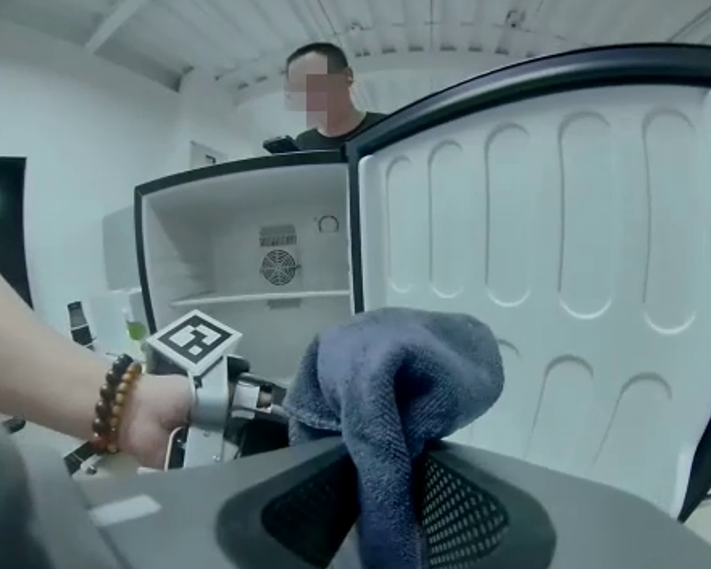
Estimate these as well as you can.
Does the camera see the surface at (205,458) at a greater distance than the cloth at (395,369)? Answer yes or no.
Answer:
yes
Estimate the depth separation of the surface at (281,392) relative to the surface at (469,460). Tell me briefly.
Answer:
About 14.6 cm.
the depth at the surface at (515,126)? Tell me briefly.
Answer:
It's 15.6 cm away.
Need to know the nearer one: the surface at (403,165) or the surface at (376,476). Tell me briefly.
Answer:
The surface at (376,476), it seems.
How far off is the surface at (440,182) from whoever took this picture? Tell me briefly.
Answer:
The camera is 22.1 cm from the surface at (440,182).
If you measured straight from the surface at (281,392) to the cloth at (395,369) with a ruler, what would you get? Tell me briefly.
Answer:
It's about 17.0 cm.
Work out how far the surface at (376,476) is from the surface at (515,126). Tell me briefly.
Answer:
Straight line: 24.7 cm.
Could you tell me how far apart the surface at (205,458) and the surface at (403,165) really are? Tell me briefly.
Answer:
Just about 32.9 cm.
